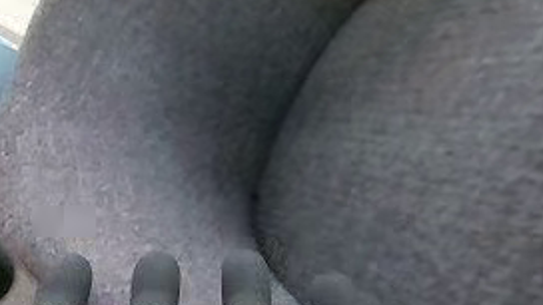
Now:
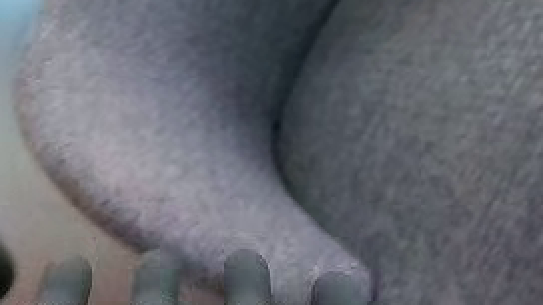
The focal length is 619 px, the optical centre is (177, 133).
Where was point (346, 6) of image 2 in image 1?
[321, 74]
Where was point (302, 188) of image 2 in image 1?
[282, 264]
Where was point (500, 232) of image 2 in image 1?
out of view
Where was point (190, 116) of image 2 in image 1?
[167, 186]
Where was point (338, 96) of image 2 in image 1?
[316, 164]
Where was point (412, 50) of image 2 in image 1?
[387, 119]
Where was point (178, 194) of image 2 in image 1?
hidden
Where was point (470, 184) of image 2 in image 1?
[452, 259]
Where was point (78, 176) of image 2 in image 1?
[48, 254]
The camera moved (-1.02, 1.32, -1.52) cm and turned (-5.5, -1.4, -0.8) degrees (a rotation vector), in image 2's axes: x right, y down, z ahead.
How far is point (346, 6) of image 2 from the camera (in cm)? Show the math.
Same point in image 1: (321, 74)
Lens distortion: small
Corrected for the turn = (321, 74) rotated by (5.5, 1.4, 0.8) degrees = (340, 15)
Parallax in y = 15 − 6 = 9 px, too small to triangulate
Estimated depth ≈ 85.2 cm
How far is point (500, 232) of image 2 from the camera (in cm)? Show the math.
Same point in image 1: out of view, so can't triangulate
Estimated depth ≈ 45.9 cm
